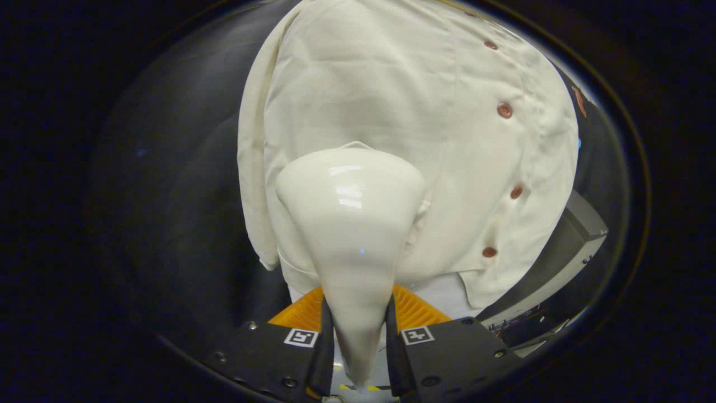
Say which is nearer to the lens: the point at (347, 322) or the point at (414, 331).
=> point at (414, 331)
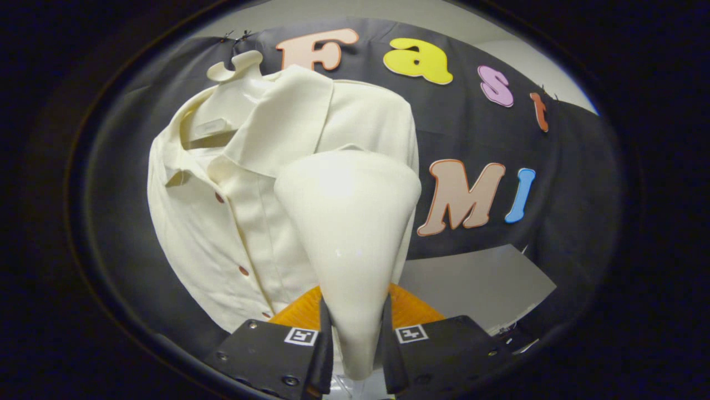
Say which is nearer to the lens: the point at (414, 112) or the point at (361, 337).
=> point at (361, 337)
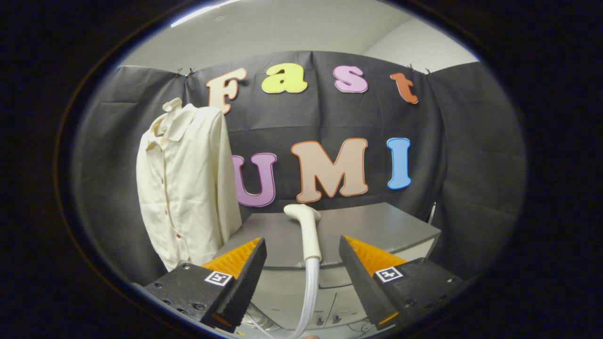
Say which is nearer to the lens: the grey table at (377, 226) or the cream shirt at (189, 183).
=> cream shirt
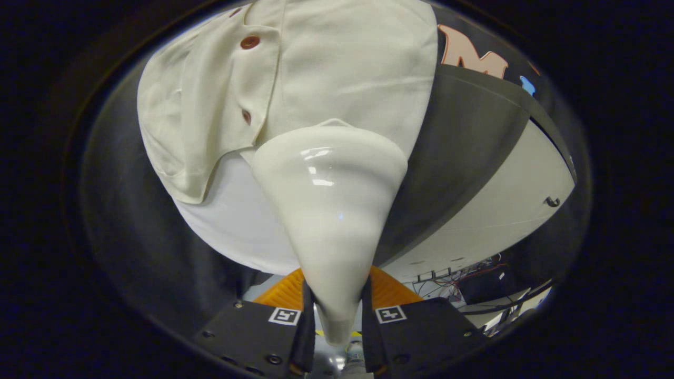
Say which is nearer to the lens: the point at (230, 240) or the point at (352, 301).
=> point at (352, 301)
